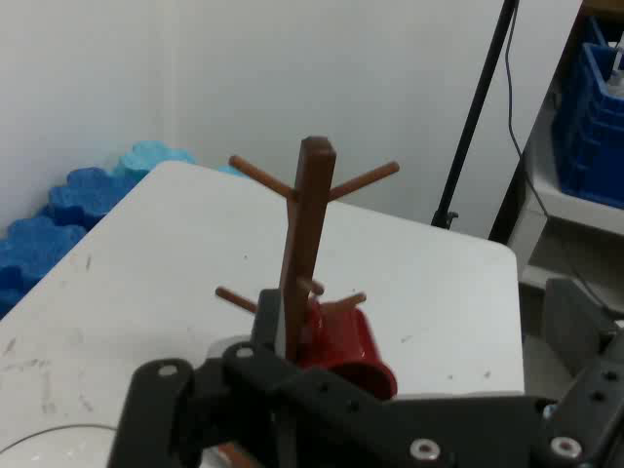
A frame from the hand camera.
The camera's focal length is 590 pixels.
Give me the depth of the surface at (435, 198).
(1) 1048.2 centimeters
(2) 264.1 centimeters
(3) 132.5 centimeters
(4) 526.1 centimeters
3
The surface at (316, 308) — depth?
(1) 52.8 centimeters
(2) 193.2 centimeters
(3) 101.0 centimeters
1
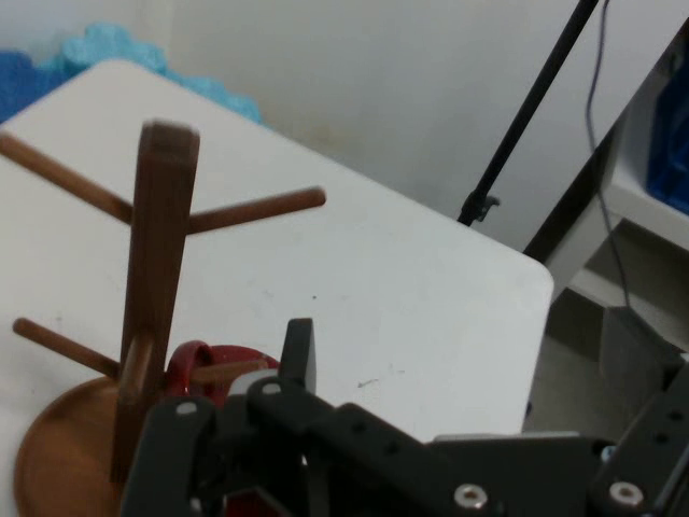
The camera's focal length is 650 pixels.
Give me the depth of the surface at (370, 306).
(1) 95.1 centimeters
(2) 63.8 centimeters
2
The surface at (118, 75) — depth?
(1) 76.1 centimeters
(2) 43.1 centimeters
1
